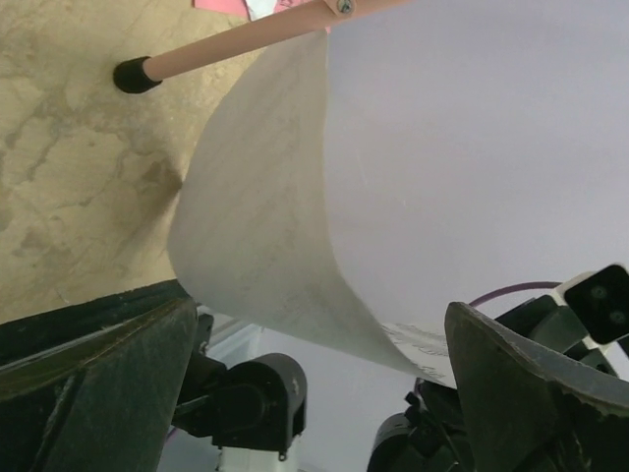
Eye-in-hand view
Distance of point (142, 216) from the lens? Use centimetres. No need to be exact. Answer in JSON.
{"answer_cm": 33}
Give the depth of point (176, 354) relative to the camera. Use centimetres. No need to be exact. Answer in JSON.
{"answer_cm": 13}
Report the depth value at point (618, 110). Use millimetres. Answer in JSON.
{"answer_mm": 526}
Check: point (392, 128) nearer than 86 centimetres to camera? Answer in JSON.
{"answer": true}
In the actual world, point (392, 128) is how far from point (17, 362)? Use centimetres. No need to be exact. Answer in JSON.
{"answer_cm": 50}
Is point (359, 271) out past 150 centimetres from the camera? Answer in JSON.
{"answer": false}
